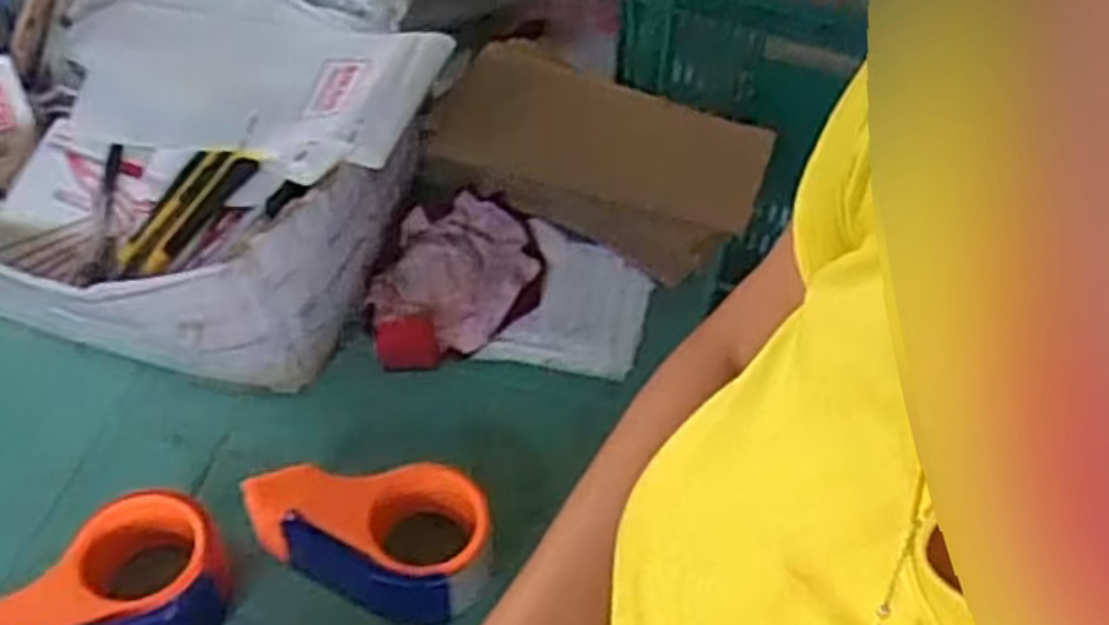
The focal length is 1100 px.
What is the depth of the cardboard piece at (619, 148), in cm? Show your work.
Edges: (436, 106), (750, 218)
Actual size ~ 28.6 cm
Size in pixels = sqrt((750 - 436)**2 + (218 - 106)**2) = 333 px
Distance = focal length * actual size / size in pixels = 1100 * 28.6 / 333 = 94.5 cm
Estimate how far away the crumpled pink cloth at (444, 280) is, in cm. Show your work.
Edges: (465, 188), (464, 357)
Actual size ~ 13.6 cm
Size in pixels = sqrt((465 - 464)**2 + (357 - 188)**2) = 169 px
Distance = focal length * actual size / size in pixels = 1100 * 13.6 / 169 = 88.5 cm
